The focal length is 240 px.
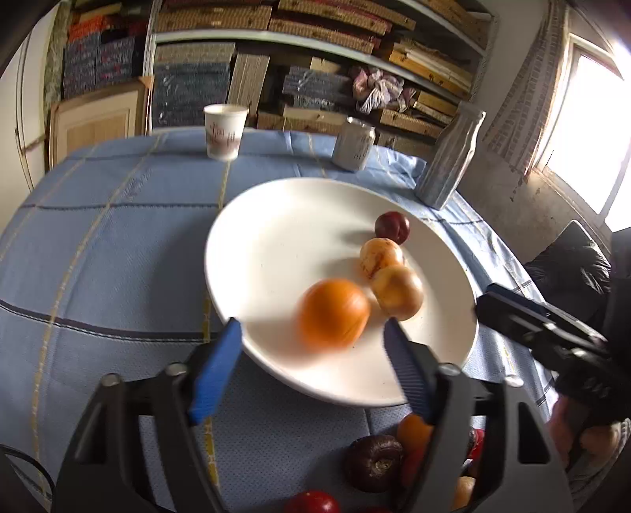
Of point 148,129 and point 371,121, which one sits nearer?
point 148,129

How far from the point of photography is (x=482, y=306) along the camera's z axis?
0.108 m

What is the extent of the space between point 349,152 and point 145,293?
367 mm

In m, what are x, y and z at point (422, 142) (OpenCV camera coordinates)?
(0.667, -0.706, 1.230)

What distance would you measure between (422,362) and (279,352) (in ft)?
0.320

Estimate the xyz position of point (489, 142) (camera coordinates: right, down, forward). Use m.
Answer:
(1.100, -0.726, 1.069)

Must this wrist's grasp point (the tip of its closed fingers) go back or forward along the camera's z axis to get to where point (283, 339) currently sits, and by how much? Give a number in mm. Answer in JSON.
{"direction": "forward", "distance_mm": 28}

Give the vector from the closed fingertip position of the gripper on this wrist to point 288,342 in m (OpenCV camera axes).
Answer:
(-0.016, 0.022, 0.028)

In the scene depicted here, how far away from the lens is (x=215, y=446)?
105 millimetres

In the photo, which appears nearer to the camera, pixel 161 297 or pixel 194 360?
pixel 194 360

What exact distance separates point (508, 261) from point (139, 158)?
0.663 meters

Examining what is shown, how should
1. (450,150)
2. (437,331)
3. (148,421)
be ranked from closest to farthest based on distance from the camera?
1. (148,421)
2. (437,331)
3. (450,150)

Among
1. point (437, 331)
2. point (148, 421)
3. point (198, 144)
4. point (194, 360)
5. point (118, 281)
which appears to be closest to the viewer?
point (194, 360)

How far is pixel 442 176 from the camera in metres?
0.364

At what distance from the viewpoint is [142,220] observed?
0.216 metres

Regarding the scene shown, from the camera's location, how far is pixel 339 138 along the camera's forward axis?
1.256 ft

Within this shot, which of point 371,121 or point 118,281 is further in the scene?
point 371,121

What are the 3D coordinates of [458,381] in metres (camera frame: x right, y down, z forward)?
(0.049, 0.041, 0.063)

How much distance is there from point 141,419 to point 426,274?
0.950ft

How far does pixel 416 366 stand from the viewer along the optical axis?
75 millimetres

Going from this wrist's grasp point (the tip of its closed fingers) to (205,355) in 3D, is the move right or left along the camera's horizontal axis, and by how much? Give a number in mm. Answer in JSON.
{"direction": "left", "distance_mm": 39}

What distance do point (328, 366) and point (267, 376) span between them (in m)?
0.042

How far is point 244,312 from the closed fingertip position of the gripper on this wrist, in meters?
0.055

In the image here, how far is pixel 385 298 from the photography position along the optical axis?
0.179 m

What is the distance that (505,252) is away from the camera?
0.341m

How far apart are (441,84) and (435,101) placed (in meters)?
0.122

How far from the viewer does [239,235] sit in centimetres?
20.6
